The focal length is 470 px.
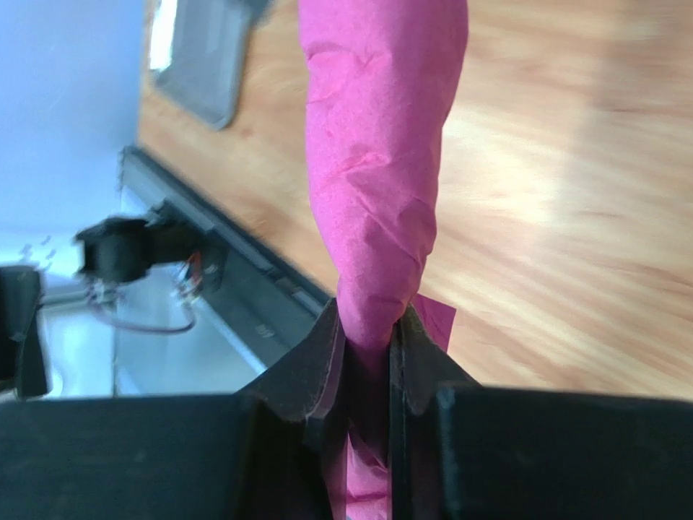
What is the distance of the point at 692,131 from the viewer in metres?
0.258

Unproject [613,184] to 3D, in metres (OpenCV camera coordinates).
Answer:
(0.173, -0.049, 0.291)

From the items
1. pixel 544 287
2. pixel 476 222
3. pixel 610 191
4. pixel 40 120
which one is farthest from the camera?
pixel 40 120

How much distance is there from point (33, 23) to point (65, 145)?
7.80 inches

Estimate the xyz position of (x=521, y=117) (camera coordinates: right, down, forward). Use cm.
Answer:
(12.7, -10.3, 33.1)

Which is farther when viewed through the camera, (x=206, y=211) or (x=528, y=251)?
(x=206, y=211)

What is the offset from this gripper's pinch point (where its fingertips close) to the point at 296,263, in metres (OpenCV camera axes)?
(-0.063, -0.013, 0.393)

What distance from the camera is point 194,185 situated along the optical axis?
702 mm

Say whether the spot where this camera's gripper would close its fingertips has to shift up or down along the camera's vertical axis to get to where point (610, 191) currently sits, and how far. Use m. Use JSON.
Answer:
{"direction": "up", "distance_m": 0.061}

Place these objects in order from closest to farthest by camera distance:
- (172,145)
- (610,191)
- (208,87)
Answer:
(610,191) → (208,87) → (172,145)

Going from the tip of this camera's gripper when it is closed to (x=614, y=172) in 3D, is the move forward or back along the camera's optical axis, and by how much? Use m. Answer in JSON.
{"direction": "forward", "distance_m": 0.141}

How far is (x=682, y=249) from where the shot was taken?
26.8 cm

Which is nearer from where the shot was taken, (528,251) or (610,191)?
(610,191)

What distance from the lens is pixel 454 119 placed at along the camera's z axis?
1.218ft

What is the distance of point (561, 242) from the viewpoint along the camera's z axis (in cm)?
32.0

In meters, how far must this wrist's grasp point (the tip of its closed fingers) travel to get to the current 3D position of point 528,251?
0.230

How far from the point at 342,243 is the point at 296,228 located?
445mm

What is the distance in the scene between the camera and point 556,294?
1.069 ft

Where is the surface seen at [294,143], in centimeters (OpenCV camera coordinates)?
(-5.7, -13.0, 52.1)

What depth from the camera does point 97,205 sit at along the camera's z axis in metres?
0.925

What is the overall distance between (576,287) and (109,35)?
820 mm

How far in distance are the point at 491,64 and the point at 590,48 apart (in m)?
0.072

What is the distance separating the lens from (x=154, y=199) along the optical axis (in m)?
0.802

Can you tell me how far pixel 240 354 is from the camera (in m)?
0.652

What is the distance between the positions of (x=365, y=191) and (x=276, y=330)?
504 mm

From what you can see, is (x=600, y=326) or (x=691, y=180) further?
(x=600, y=326)

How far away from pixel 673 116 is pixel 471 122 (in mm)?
138
